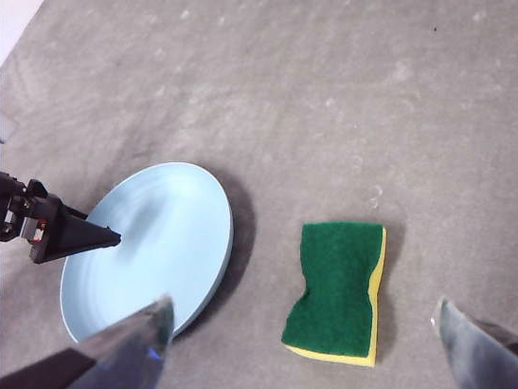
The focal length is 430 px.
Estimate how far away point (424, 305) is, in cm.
31.7
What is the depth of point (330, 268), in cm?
32.1
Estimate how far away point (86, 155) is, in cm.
57.1
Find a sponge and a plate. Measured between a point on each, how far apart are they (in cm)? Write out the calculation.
Sponge: at (332, 322), depth ≈ 30.3 cm
Plate: at (169, 211), depth ≈ 45.6 cm
Difference across the image ≈ 18.6 cm
Depth difference = 45.6 − 30.3 = 15.3 cm
Total distance = √(difference across the image² + depth difference²) = √(18.6² + 15.3²) = 24.1 cm
